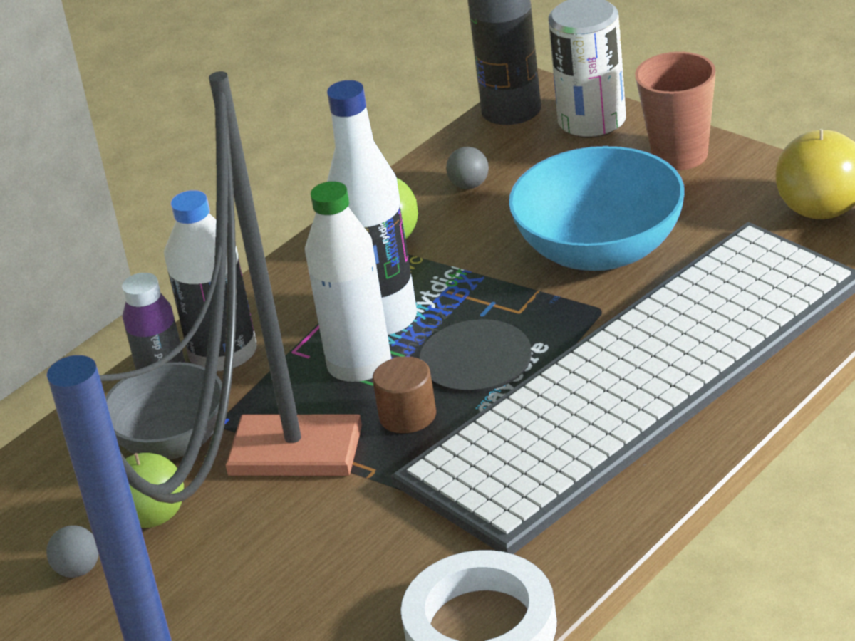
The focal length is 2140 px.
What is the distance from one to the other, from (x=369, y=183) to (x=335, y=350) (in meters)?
0.14

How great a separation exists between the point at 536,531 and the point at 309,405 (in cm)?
26.0

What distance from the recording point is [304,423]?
1.75m

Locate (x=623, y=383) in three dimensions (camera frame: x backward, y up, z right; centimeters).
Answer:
(-173.4, -5.1, 15.9)

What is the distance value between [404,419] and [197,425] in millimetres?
300

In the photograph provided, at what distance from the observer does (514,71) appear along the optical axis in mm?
2063

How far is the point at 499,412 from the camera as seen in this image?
1.72 meters

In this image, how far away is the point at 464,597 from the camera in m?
1.59

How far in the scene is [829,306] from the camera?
179.6 cm

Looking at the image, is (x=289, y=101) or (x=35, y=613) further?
(x=289, y=101)

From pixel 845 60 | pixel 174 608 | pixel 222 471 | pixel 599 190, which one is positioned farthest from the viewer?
pixel 845 60

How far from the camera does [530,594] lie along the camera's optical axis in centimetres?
154.7

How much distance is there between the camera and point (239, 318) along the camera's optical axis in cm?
182.1

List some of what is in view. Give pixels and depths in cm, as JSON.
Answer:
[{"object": "keyboard", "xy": [625, 387], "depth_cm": 173.0}]

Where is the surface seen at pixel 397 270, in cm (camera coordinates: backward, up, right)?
(-182.1, 4.3, -2.5)

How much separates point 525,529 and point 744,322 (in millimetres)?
295

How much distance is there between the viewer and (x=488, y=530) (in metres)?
1.62

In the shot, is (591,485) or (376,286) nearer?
(591,485)
